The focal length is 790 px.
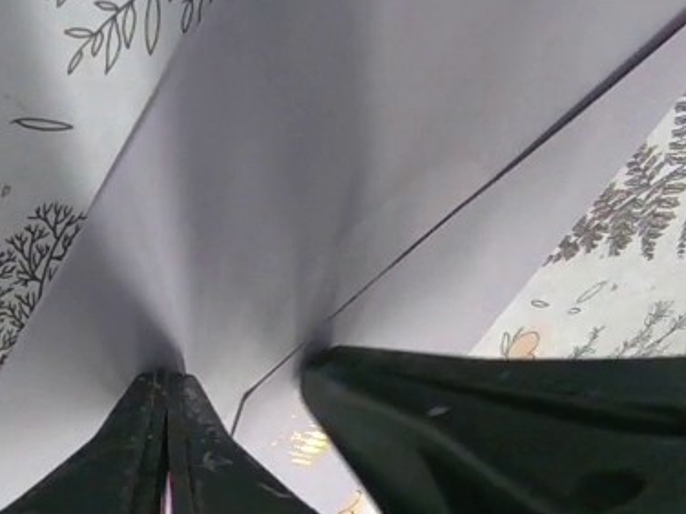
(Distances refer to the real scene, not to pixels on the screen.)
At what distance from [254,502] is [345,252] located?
0.08 meters

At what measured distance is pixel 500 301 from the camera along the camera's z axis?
0.637 ft

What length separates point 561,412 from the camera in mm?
118

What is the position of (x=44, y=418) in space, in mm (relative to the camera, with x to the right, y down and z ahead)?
(-55, 30, 136)

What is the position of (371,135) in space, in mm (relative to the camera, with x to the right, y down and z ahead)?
(4, -21, 142)

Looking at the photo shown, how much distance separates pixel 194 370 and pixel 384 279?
44 mm

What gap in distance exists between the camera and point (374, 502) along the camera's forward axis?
0.15 metres

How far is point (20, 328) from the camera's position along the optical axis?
0.12 metres

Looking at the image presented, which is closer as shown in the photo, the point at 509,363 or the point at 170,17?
the point at 170,17

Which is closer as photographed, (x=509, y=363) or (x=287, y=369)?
(x=509, y=363)

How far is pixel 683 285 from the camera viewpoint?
0.24 m

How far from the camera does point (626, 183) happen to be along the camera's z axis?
195 millimetres

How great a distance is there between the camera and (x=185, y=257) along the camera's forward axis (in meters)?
0.13

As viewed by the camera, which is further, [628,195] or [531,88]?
[628,195]

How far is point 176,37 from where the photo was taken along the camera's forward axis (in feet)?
0.36

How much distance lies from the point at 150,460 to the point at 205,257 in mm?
48

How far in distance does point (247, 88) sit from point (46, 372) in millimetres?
60

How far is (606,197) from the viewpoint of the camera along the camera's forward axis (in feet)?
0.64

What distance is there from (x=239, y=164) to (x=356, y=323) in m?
0.05

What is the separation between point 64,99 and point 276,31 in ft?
0.11

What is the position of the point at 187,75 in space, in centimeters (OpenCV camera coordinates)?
(-2.3, -2.7, 11.5)

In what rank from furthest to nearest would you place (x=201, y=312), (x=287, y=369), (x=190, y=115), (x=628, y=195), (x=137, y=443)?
(x=628, y=195) > (x=287, y=369) > (x=201, y=312) > (x=190, y=115) > (x=137, y=443)

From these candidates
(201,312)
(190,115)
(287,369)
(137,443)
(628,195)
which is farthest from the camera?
(628,195)
